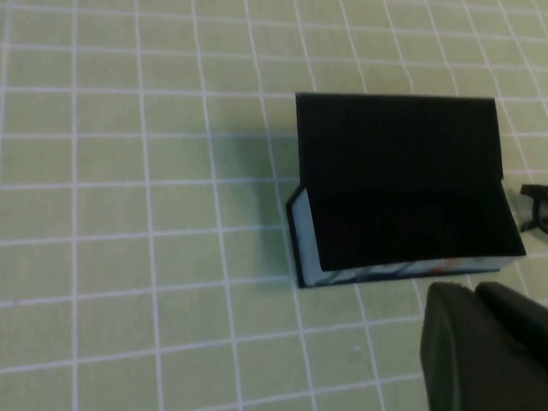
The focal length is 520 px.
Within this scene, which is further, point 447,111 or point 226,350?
point 447,111

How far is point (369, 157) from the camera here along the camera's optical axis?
0.372m

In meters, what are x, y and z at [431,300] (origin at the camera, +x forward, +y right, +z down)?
(0.106, 0.033, 0.017)

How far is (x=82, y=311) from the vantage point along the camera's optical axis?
321 mm

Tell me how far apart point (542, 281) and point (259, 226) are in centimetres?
23.6

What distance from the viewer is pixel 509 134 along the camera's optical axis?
48.0 cm

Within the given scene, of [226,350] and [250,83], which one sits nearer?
[226,350]

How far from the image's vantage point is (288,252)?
373mm

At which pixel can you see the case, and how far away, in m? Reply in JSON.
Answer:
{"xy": [402, 188], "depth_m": 0.373}

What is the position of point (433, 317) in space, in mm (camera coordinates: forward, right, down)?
(99, 31, 19)

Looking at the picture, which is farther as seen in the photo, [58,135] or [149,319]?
[58,135]

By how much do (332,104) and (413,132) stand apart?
0.066 m

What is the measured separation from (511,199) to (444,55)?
156 mm

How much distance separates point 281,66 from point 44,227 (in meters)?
0.231

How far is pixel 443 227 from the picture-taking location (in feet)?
1.221

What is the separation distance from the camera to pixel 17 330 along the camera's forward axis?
1.007ft

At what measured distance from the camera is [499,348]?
8.2 cm

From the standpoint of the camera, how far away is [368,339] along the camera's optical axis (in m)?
0.362
